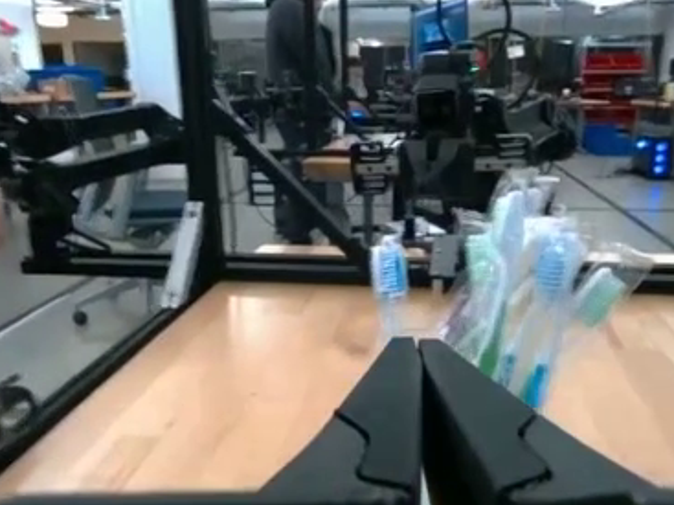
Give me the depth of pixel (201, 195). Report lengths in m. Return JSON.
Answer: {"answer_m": 0.78}
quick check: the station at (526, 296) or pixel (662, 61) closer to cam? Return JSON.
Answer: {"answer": "station at (526, 296)"}
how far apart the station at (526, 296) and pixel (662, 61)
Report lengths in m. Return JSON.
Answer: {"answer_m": 5.98}
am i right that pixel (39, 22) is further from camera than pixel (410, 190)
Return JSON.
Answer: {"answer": true}
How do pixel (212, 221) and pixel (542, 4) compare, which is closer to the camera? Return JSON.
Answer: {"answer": "pixel (212, 221)"}
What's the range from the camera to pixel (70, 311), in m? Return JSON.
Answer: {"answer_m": 3.02}
